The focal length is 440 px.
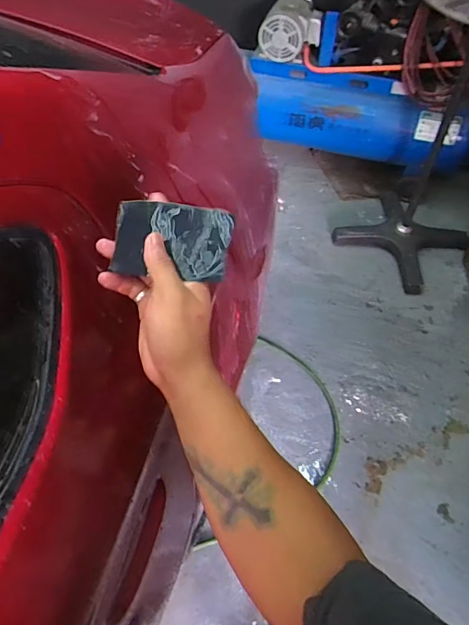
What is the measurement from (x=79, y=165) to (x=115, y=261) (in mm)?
152

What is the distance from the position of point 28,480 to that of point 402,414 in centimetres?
144.2

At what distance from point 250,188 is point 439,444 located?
1194mm

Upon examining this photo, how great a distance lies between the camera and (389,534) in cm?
141.3

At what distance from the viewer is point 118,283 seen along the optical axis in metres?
0.431

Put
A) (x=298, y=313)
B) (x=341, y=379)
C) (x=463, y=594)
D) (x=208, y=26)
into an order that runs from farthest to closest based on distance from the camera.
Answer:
(x=298, y=313), (x=341, y=379), (x=463, y=594), (x=208, y=26)

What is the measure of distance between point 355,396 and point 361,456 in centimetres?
21.1

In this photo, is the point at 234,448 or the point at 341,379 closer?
the point at 234,448

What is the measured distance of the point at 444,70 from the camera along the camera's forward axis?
6.394 ft

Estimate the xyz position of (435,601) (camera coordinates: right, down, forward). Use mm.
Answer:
(587, 841, 1323)

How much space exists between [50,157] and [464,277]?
2.162 meters

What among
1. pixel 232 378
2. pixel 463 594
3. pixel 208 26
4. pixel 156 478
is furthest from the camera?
pixel 463 594

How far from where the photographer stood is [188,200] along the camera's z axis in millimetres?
669

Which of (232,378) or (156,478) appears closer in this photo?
(156,478)

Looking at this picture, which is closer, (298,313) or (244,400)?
(244,400)

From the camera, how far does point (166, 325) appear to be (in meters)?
0.364

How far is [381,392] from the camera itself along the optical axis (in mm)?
1654

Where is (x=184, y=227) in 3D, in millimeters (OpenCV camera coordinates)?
(-46, -79, 407)

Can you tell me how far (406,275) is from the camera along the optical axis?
6.770 feet

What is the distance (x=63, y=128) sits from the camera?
0.470 metres

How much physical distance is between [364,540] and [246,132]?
1.245 meters

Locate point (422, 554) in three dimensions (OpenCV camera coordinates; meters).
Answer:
(0.578, 0.740, 1.388)

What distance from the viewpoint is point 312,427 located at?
5.109 ft
